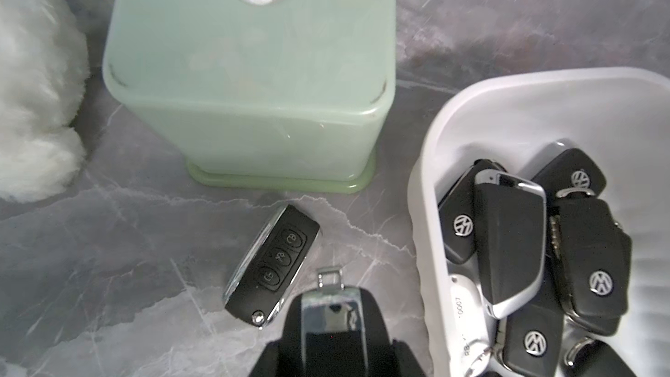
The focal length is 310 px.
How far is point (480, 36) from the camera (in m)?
0.235
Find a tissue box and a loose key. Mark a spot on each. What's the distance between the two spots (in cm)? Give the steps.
Tissue box: at (249, 72), depth ≈ 10.9 cm
Loose key: at (272, 268), depth ≈ 17.3 cm
Offset across the image ≈ 8.2 cm
Depth offset = 17.3 − 10.9 = 6.4 cm
Straight-line distance = √(offset across the image² + depth offset²) = √(8.2² + 6.4²) = 10.4 cm
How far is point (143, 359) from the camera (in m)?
0.178
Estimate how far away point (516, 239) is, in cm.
17.5
